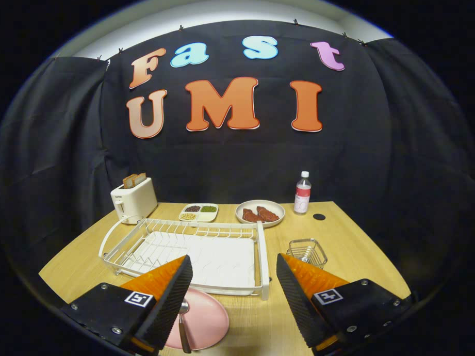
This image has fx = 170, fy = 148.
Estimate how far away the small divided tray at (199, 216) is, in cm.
67.5
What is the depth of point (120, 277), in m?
0.300
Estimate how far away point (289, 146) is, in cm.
70.7
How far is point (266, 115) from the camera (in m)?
0.671
